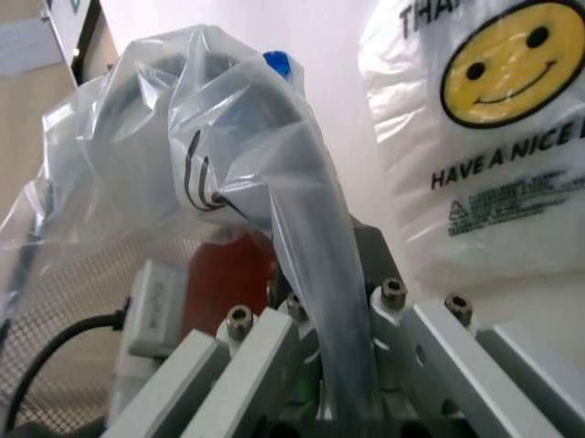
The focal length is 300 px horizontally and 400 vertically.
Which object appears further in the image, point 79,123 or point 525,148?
point 525,148

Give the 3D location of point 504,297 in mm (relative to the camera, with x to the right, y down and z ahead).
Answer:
(276, 73, 379)

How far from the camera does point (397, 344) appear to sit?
8.8 cm

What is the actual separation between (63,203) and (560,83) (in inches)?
16.58

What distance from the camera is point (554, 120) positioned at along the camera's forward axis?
29.7 centimetres

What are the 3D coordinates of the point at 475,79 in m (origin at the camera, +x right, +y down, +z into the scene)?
(0.206, -0.118, 0.326)

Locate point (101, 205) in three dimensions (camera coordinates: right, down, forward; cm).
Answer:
(-10.2, -0.6, 15.9)

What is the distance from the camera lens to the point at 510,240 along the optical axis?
0.347 metres

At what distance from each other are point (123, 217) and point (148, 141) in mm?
46

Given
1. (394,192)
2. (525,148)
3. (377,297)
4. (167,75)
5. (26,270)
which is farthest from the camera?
(394,192)

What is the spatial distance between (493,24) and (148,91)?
1.157 ft

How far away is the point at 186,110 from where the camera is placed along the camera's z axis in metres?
0.114

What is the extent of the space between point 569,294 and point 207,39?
0.435 m

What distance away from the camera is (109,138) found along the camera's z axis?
14.1 cm

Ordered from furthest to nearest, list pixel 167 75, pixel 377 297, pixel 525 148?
pixel 525 148 → pixel 167 75 → pixel 377 297

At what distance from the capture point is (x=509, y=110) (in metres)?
0.315

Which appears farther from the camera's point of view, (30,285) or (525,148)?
(525,148)

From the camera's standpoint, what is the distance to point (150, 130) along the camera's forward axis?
0.133m

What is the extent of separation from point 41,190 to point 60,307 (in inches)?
2.11

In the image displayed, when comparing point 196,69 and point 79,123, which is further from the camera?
point 79,123

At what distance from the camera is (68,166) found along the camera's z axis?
153 mm

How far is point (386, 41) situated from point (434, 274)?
0.241 m

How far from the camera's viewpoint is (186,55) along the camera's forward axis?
0.123m
